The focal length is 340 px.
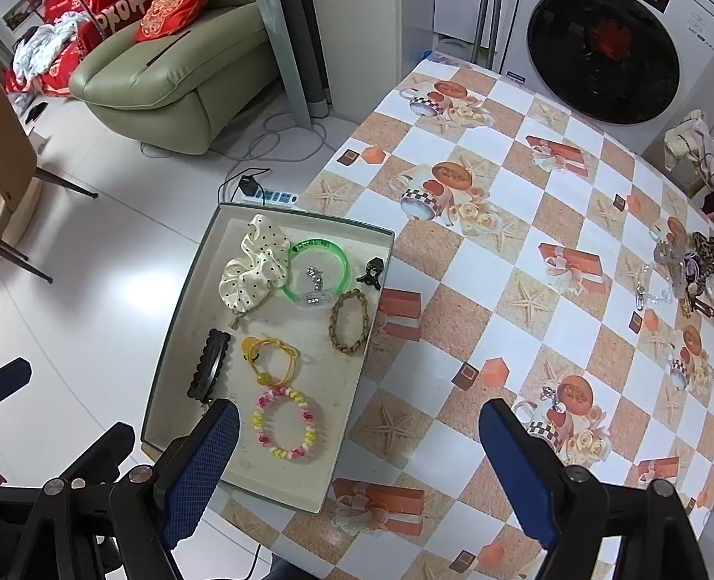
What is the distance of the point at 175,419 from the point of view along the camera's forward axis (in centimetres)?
32.3

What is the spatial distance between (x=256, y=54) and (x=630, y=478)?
1.319m

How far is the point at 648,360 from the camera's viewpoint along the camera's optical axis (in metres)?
0.307

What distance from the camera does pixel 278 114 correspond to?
47.45 inches

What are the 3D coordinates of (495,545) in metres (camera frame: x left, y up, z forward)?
(-0.148, -0.266, 0.263)

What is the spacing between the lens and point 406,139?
16.80 inches

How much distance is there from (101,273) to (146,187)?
395 millimetres

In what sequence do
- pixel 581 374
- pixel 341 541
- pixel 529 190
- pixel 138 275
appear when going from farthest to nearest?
1. pixel 138 275
2. pixel 529 190
3. pixel 581 374
4. pixel 341 541

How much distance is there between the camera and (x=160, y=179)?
3.836ft

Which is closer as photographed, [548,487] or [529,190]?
[548,487]

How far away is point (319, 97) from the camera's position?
1.072m

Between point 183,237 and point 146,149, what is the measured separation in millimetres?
612

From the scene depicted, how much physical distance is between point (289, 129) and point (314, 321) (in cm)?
106.1

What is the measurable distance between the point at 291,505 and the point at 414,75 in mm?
606

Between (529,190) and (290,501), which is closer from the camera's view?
(290,501)

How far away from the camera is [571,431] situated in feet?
0.969

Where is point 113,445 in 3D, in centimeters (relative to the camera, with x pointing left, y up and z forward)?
(11.3, -6.9, 11.5)

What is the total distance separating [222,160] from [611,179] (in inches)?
47.88

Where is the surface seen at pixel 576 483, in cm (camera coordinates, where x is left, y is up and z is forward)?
(-5.7, -4.9, 6.4)

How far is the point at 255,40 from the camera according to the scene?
30.35 inches

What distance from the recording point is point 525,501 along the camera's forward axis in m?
0.072

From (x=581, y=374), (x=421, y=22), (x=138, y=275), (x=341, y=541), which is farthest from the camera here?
(x=138, y=275)
